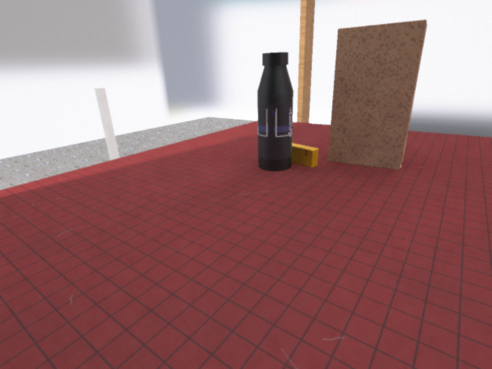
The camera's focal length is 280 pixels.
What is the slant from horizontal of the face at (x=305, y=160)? 90°
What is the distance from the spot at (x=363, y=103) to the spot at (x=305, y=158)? 0.09 m
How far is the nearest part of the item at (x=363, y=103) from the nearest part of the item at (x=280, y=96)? 0.05 m
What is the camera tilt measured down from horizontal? 22°
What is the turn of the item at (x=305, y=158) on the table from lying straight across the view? 50°
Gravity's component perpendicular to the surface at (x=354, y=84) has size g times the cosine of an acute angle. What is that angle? 90°
